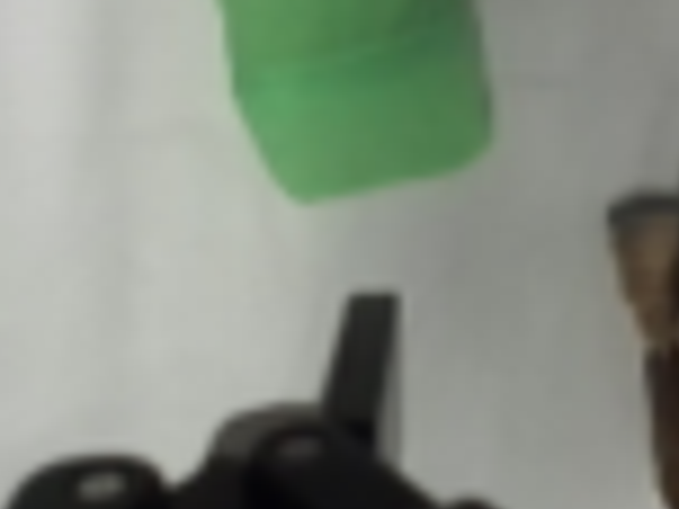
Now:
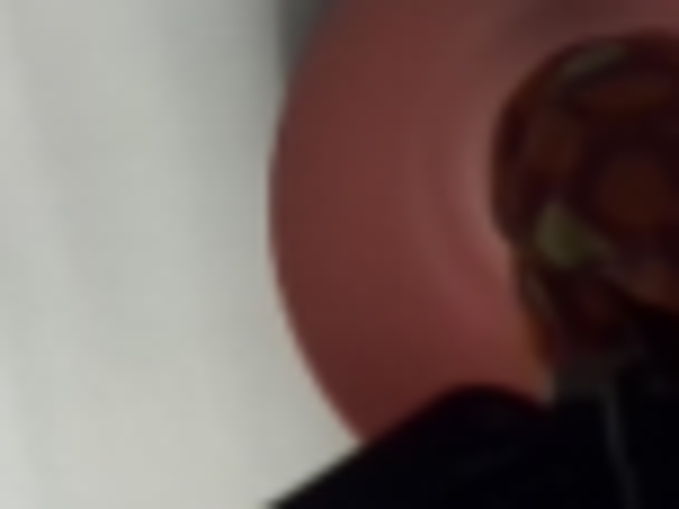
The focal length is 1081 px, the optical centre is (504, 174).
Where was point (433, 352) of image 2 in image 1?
out of view
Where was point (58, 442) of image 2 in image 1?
out of view
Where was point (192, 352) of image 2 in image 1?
out of view
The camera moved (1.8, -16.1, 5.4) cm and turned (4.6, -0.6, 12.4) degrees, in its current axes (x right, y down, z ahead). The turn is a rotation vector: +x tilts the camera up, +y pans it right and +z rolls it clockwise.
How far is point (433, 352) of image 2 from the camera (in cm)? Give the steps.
Match in image 1: out of view, so can't triangulate
Depth ≈ 28.4 cm
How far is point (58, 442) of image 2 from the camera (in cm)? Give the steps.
Match in image 1: out of view, so can't triangulate
Depth ≈ 31.4 cm
